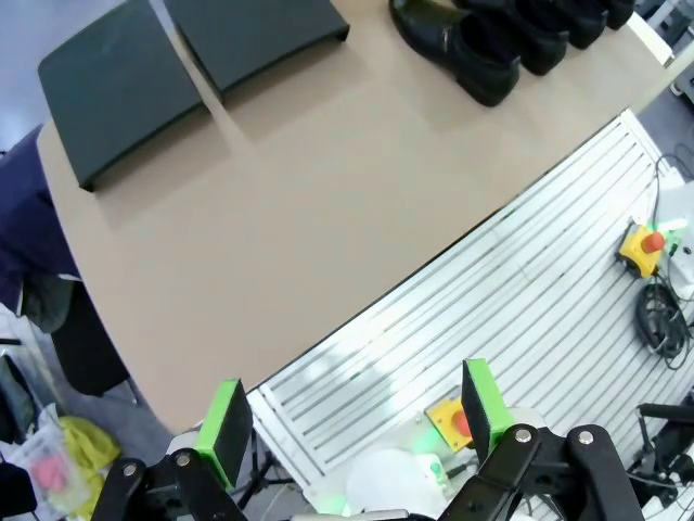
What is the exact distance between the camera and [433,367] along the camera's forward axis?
2.071 feet

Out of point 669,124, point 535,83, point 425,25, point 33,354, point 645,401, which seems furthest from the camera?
point 669,124

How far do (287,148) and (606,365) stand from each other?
0.696 meters

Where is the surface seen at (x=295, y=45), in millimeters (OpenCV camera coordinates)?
(-75, -314, 493)

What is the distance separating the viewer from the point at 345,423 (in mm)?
613

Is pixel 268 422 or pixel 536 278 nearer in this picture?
pixel 268 422

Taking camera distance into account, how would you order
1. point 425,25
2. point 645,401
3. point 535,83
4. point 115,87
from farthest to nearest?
point 645,401
point 535,83
point 425,25
point 115,87

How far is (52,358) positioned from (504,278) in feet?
5.857

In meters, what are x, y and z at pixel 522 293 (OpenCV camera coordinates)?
(0.308, 0.046, 0.654)

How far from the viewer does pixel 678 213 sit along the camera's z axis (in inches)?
23.69

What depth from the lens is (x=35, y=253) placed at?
860 mm

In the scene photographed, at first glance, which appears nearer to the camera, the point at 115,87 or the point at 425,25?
the point at 115,87

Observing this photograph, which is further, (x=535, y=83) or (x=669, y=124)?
(x=669, y=124)

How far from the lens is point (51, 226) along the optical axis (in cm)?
84.3

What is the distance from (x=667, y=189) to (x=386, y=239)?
685 millimetres

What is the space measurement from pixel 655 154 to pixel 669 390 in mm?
548

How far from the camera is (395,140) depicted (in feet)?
1.781

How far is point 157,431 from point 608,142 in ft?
5.694

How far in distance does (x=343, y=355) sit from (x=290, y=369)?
0.090 metres

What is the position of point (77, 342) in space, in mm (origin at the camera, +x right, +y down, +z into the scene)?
(-807, 223, 964)

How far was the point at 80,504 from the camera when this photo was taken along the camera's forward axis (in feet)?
3.553

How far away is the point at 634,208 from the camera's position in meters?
0.686

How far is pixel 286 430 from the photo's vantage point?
60.9cm
